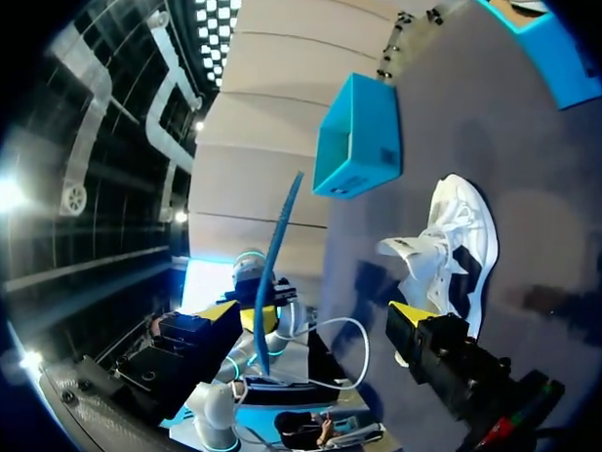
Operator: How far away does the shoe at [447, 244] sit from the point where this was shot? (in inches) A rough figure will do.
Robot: Approximately 8 in
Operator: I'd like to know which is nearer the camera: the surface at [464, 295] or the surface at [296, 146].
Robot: The surface at [464, 295]
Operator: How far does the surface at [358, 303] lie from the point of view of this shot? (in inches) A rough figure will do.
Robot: Approximately 23 in
